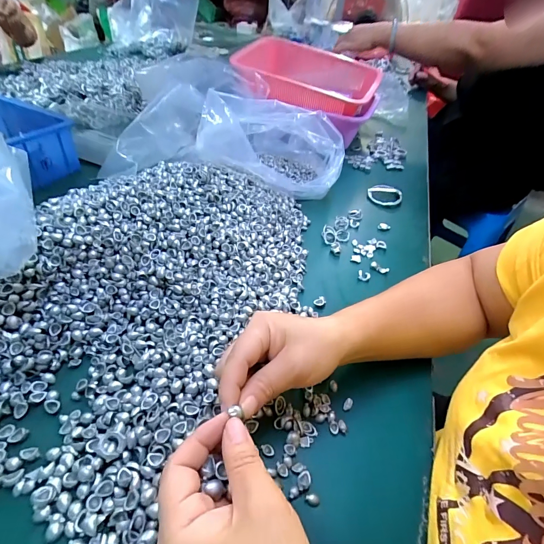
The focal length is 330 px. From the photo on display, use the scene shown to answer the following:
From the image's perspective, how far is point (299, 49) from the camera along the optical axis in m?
0.680

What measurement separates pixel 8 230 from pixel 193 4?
1128 millimetres

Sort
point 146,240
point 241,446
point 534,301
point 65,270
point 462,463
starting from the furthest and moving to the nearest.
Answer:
point 146,240 > point 65,270 > point 534,301 > point 462,463 > point 241,446

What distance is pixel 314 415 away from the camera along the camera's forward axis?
0.951ft

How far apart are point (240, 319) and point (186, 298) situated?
0.065 metres

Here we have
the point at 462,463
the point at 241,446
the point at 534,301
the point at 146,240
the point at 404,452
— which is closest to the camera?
the point at 241,446

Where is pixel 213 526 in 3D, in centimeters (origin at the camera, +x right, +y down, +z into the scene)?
(-2.8, 12.5, 16.2)

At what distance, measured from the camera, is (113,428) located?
0.870ft

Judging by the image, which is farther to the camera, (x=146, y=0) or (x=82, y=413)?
(x=146, y=0)

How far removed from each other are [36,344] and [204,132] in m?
0.353

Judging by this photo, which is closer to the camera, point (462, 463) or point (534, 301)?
point (462, 463)

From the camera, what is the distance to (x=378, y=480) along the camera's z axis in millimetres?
263

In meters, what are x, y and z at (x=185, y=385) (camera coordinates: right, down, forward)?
(-0.078, 0.103, 0.299)

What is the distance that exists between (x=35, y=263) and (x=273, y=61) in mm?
618

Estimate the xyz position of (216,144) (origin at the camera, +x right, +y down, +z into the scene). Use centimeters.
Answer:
(-8.4, -19.5, 49.8)

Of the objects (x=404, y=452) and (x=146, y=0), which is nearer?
(x=404, y=452)

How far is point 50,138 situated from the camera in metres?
0.515

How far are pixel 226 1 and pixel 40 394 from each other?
1.872 meters

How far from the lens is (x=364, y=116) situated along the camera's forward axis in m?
0.643

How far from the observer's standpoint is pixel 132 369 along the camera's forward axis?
0.311m

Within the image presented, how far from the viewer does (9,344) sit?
0.301 meters

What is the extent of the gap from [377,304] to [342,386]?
0.086 m

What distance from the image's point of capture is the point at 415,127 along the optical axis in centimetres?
79.7
